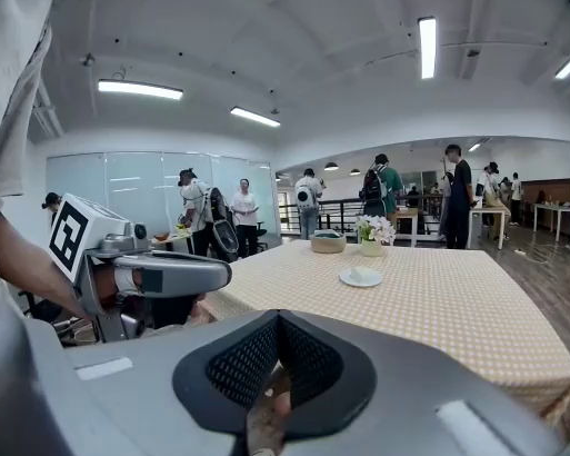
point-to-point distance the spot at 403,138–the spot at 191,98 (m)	4.5
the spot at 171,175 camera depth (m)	2.8
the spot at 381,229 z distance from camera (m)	0.7
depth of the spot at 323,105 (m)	3.6
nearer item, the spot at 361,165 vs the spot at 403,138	spot at 403,138
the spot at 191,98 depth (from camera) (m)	2.7
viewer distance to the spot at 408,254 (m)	0.7
